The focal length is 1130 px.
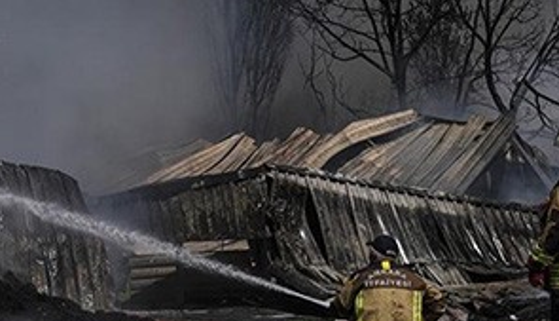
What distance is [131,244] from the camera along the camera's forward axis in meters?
17.1

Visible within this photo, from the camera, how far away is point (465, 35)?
29593mm

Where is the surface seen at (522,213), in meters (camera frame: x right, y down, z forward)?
(4.69, 1.04, 22.53)

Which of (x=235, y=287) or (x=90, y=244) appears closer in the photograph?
(x=90, y=244)

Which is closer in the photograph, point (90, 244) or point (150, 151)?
point (90, 244)

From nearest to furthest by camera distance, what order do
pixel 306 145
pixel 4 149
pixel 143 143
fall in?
pixel 306 145 < pixel 4 149 < pixel 143 143

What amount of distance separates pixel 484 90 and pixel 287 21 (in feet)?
19.5

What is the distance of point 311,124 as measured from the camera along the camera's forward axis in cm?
3476

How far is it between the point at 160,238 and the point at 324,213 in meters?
2.70

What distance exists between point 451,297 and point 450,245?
300 centimetres

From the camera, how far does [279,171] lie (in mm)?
17094

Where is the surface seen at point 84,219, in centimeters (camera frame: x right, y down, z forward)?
(-268, 80, 1529)

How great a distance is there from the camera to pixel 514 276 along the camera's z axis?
799 inches

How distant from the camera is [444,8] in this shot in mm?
28501

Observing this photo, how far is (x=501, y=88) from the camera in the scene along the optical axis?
1459 inches

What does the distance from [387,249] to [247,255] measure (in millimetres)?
11071

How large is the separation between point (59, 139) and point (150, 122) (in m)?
3.93

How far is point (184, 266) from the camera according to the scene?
1851 centimetres

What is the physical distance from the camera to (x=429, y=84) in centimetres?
3055

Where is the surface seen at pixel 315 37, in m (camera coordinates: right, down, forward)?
(1.02, -3.54, 32.91)

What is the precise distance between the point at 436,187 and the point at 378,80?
13.8 metres

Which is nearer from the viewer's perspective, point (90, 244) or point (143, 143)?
point (90, 244)

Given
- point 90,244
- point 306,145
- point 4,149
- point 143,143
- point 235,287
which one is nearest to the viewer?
point 90,244
